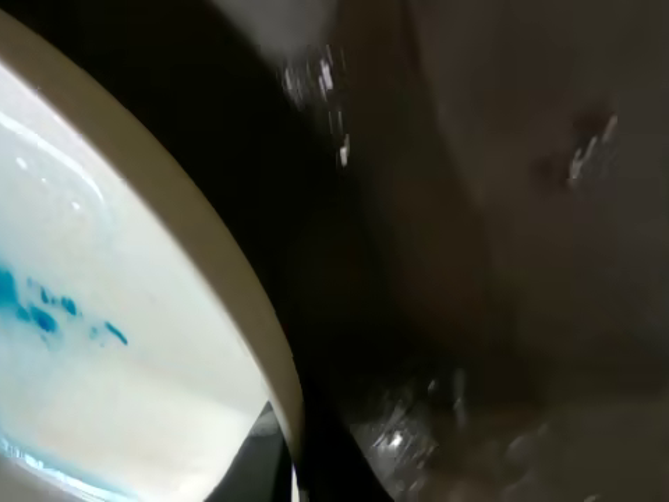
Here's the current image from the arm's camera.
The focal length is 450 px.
- For the surface at (347, 222) and the surface at (34, 290), which is farther from the camera? Answer in a sentence.
- The surface at (34, 290) lies farther out.
